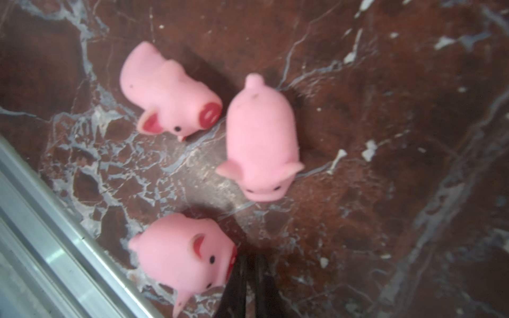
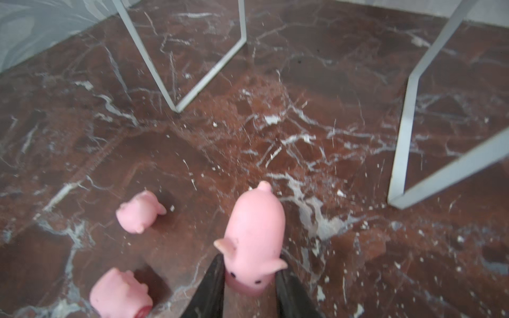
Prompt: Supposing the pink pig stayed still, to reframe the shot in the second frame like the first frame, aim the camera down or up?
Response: Down

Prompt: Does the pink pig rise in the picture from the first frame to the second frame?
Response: No

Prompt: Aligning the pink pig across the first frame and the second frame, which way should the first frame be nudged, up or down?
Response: Down

